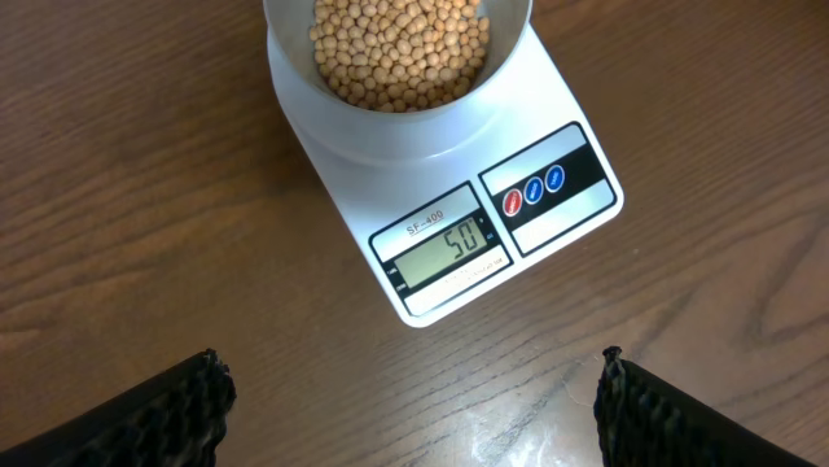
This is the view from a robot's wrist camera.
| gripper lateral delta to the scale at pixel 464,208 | Right: 3 centimeters |
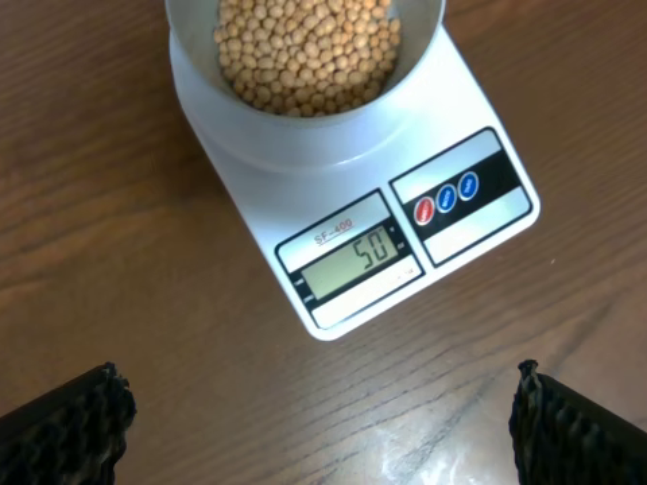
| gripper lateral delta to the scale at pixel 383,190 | Right: 3 centimeters |
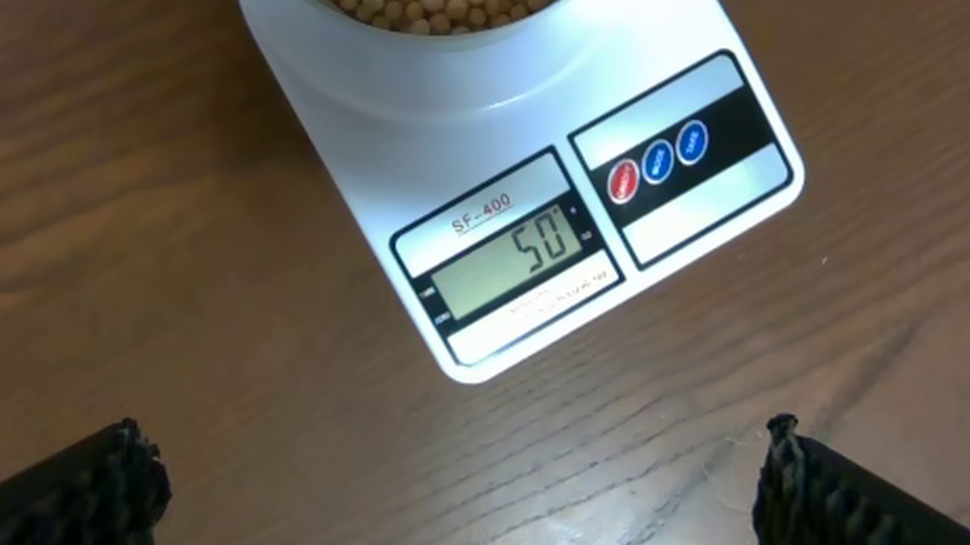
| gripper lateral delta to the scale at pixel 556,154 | Right: 3 centimeters |
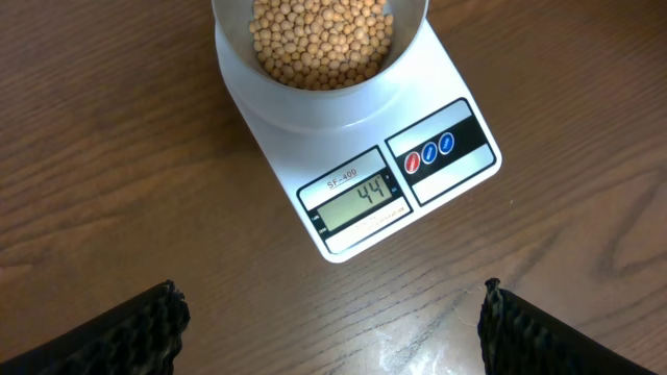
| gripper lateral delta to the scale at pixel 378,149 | Right: 3 centimeters |
